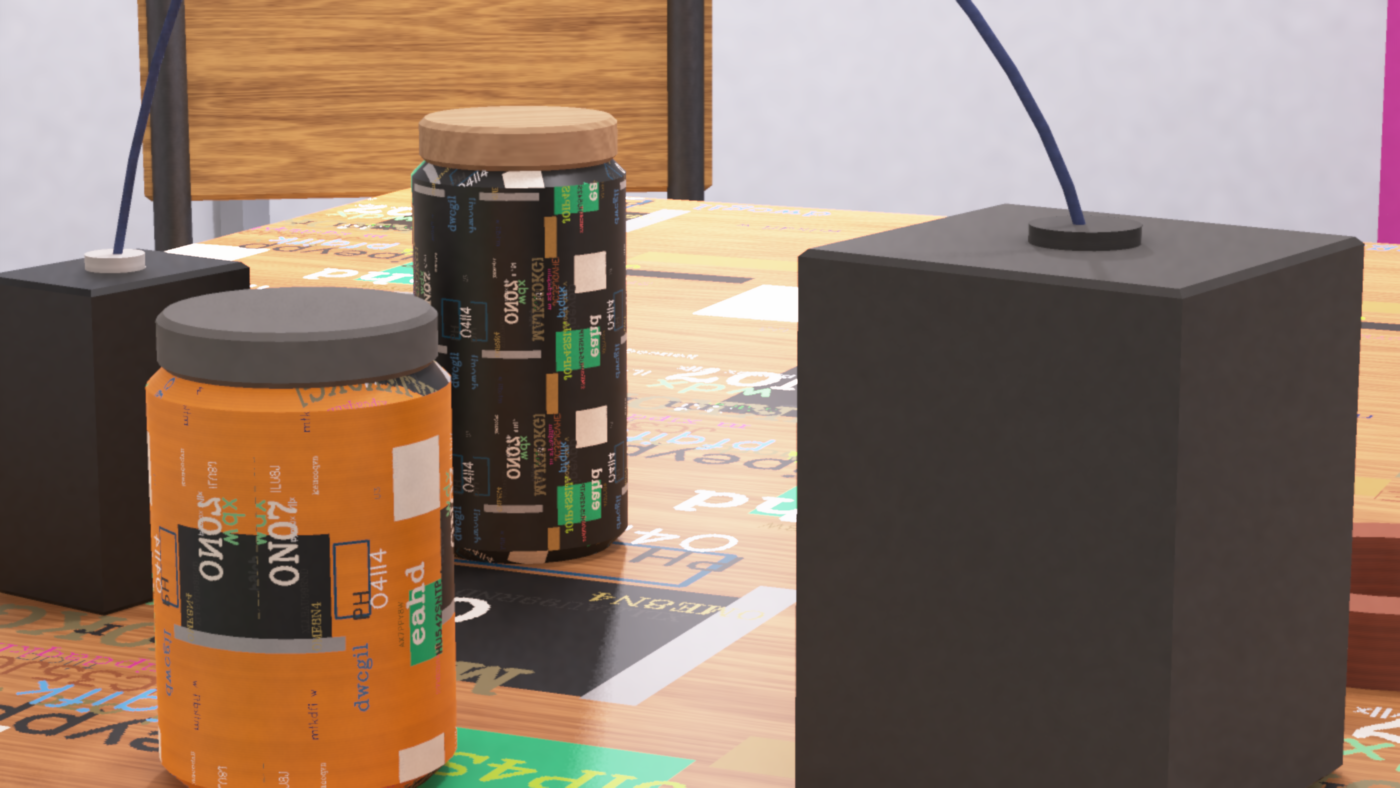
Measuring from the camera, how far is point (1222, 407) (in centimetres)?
78.7

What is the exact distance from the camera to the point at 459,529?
1.10 m

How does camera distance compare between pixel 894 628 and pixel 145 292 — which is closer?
pixel 894 628

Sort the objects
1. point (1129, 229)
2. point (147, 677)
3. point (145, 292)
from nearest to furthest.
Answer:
point (1129, 229) < point (147, 677) < point (145, 292)

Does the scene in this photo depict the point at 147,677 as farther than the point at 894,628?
Yes

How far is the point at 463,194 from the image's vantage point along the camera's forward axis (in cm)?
107.1

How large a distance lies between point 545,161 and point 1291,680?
0.35 metres

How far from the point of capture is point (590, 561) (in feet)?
3.62

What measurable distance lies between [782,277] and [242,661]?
887 millimetres

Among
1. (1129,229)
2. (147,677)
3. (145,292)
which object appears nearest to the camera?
(1129,229)

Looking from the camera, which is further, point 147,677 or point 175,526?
point 147,677

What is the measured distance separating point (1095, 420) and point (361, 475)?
7.59 inches

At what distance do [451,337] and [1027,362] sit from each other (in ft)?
1.11

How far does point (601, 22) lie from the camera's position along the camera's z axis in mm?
2322

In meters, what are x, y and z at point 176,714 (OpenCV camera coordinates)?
(-0.141, 0.087, 0.849)

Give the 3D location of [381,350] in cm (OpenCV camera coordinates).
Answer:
(-8.4, -1.1, 82.6)

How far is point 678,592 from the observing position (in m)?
1.06

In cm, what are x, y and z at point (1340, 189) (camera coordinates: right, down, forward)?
(81.1, -25.9, 398.0)

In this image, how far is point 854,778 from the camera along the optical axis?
2.765 feet

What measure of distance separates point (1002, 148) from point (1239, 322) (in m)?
3.15

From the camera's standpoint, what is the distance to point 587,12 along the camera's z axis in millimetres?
2319

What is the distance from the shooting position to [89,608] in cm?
103.5

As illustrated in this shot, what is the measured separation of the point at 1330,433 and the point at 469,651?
0.29m
